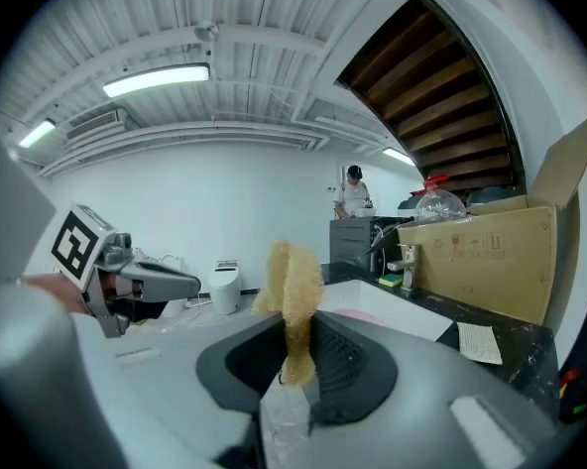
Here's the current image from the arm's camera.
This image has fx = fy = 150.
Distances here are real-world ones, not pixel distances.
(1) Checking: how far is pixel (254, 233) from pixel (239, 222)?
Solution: 0.28 meters
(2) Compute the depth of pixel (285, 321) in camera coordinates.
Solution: 0.09 meters
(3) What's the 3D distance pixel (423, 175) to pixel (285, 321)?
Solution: 2.61 meters
